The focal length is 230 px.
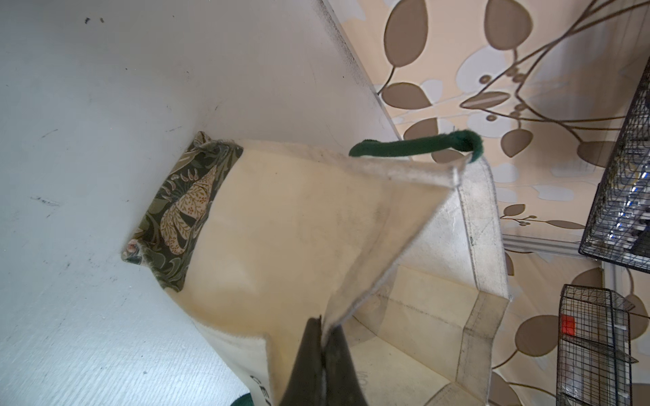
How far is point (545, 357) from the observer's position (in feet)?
2.08

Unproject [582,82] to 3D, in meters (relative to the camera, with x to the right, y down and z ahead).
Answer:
(0.380, -0.166, 0.333)

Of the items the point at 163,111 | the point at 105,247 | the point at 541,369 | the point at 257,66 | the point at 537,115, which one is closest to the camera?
the point at 105,247

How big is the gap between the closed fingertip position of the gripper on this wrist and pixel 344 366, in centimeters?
2.7

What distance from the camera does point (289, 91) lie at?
1.016ft

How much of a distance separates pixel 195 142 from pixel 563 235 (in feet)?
3.12

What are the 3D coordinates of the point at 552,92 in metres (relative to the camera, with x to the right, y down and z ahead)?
(0.363, -0.163, 0.360)

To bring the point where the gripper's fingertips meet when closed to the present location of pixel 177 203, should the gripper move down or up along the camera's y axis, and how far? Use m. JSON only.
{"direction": "up", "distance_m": 0.049}

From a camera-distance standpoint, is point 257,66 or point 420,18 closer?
point 257,66

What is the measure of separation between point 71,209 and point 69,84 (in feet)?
0.29

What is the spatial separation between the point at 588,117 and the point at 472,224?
14.78 inches

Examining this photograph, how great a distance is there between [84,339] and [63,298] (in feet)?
0.12

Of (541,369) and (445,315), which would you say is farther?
(541,369)

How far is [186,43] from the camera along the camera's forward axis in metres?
0.22

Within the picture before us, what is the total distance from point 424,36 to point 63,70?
17.09 inches

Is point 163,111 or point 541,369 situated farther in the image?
point 541,369

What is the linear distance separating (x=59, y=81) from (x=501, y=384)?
1042 mm

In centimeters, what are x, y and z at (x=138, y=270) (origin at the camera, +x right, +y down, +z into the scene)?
(-16.6, 5.7, 20.3)

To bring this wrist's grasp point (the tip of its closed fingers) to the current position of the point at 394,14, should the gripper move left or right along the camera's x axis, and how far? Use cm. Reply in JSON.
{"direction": "right", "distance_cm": 11.0}

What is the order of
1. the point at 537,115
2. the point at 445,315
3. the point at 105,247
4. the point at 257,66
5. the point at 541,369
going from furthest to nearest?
the point at 541,369 > the point at 537,115 > the point at 257,66 > the point at 445,315 > the point at 105,247

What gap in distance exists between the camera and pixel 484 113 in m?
0.43

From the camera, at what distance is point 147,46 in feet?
0.66

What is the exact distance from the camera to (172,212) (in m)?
0.21

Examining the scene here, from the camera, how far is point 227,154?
9.28 inches

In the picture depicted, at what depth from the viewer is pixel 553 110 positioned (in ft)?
1.25

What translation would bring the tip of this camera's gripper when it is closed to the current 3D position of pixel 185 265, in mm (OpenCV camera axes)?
(-133, 6, 120)

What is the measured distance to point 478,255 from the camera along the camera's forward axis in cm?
21.8
